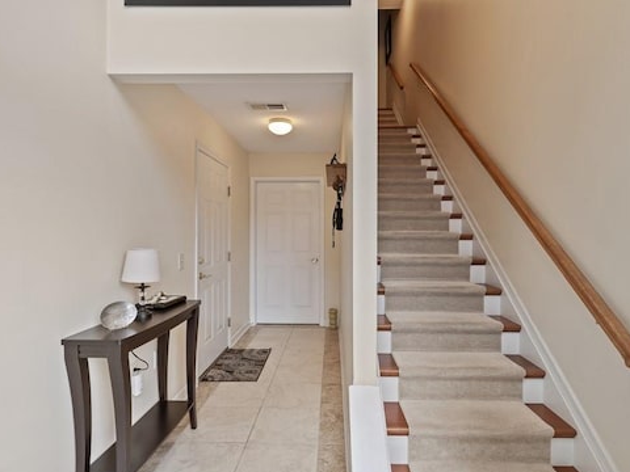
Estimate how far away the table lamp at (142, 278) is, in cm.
215.4
